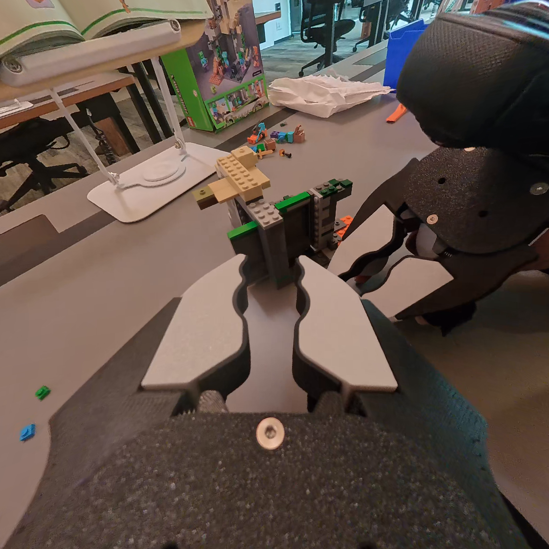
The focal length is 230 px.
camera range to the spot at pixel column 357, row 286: 22.4 centimetres
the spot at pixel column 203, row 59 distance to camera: 43.3 centimetres
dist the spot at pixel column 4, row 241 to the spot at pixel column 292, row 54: 547.8 centimetres
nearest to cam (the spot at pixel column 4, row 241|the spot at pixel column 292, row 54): the spot at pixel column 4, row 241
